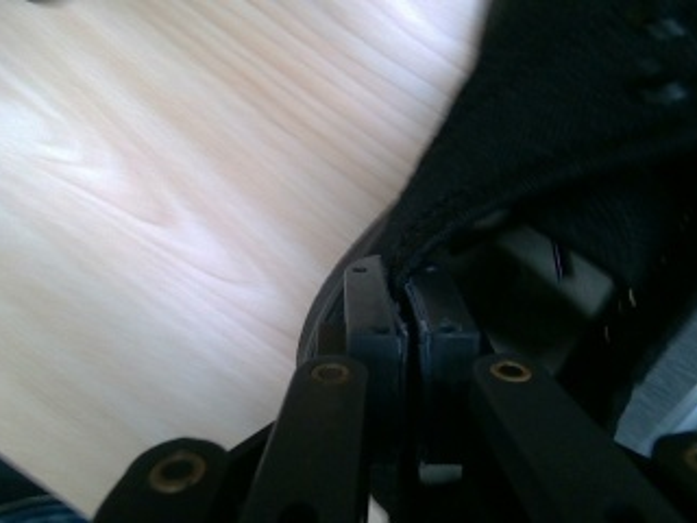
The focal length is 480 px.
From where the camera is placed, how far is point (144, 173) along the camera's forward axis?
18.5cm

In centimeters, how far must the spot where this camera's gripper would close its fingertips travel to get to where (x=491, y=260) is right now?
8.4

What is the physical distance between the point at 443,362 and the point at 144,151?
154 mm

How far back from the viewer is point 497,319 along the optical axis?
18.5cm

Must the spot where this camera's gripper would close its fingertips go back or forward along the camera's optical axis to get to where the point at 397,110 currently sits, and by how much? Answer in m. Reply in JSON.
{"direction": "forward", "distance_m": 0.071}

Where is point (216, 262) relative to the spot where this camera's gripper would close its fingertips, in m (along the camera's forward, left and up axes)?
(0.076, 0.062, 0.006)

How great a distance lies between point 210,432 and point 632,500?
0.175 meters

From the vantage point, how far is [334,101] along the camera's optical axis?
0.600ft

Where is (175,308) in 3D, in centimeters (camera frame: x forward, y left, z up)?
(18.9, 6.9, -1.9)

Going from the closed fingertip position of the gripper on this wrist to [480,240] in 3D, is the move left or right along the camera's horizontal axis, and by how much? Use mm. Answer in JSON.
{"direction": "right", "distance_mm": 40}

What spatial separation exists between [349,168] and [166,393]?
0.116 meters

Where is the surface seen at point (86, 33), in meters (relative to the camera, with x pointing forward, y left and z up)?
(0.180, 0.100, 0.087)

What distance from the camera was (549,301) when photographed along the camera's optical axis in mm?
183

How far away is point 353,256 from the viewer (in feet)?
0.600

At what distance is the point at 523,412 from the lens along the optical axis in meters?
0.061

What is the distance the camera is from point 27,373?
0.191m

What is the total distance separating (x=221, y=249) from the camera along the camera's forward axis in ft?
0.615

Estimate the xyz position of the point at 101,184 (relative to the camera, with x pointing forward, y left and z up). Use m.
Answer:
(0.185, 0.096, 0.030)

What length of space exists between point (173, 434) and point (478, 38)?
199mm

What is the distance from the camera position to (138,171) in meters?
0.184

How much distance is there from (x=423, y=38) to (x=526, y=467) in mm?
169
